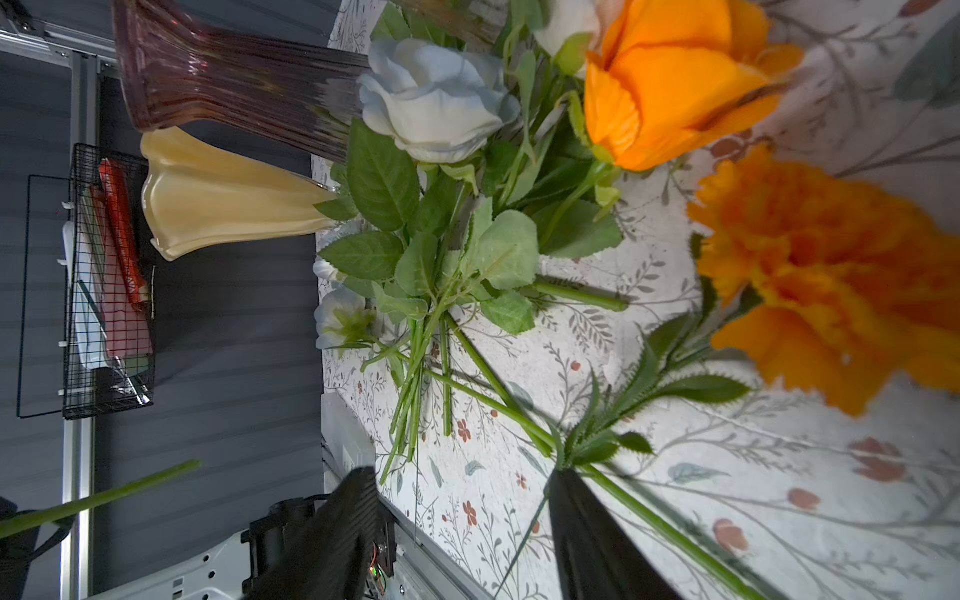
| gripper tip distance to the yellow ruffled vase @ column 218, row 196 | 41.4 centimetres. |
| gripper tip distance to the marigold @ column 851, row 265 | 10.3 centimetres. |
| finger-to-purple vase @ column 278, row 88 gap | 30.5 centimetres. |
